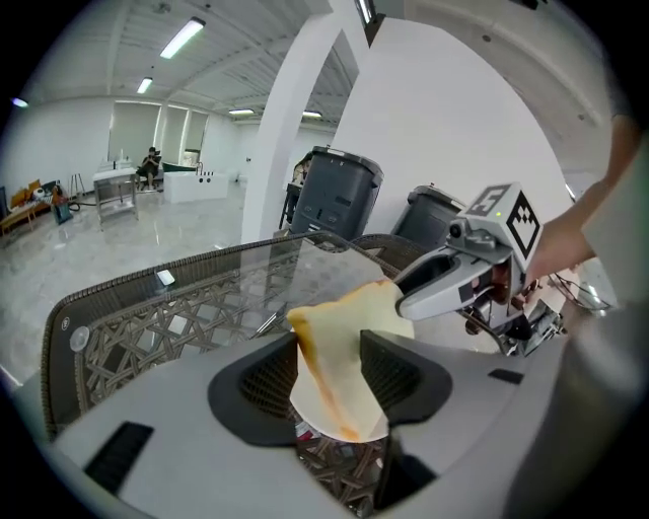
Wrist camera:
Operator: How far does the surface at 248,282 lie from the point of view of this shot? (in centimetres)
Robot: It's about 23.9 cm away.
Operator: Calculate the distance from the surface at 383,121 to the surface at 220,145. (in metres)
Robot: Close to 6.108 m.
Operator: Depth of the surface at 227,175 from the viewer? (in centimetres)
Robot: 334.9 cm.
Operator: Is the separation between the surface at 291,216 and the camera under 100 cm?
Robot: no
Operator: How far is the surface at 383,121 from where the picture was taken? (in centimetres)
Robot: About 132.7 cm from the camera.
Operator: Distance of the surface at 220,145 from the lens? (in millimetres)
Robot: It's about 4243 mm away.
